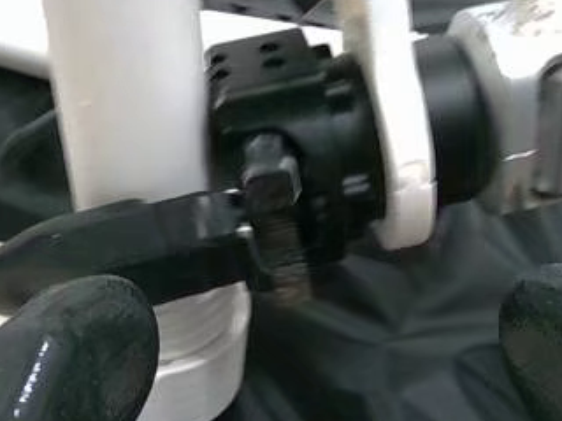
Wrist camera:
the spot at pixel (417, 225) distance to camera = 17.7 centimeters.
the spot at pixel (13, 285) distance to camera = 17.8 centimeters.
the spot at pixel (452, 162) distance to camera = 18.6 centimeters.
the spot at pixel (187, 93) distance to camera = 18.2 centimeters.
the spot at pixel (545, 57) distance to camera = 17.8 centimeters.
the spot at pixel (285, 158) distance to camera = 16.4 centimeters.
